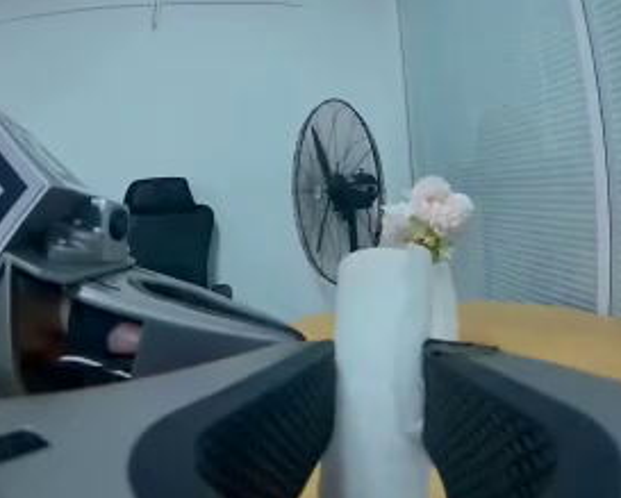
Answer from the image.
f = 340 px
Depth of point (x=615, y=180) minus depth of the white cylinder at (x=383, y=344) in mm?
442 mm
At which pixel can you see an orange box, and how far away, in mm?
I don't see an orange box.
